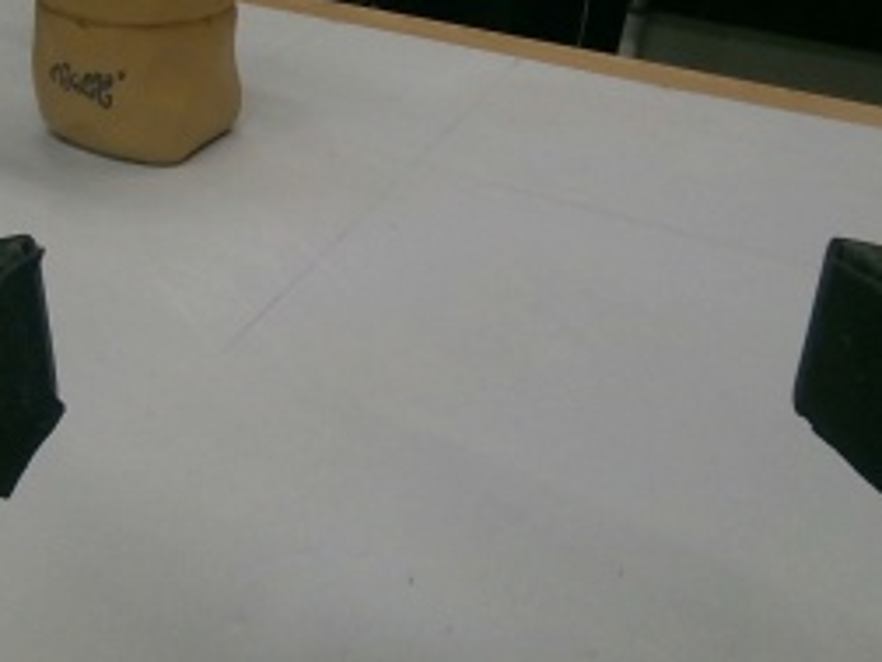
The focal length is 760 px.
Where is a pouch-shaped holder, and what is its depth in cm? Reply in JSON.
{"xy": [134, 8], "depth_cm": 27.2}
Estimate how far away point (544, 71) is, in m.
0.414
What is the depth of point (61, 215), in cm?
27.3
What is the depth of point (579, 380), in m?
0.211
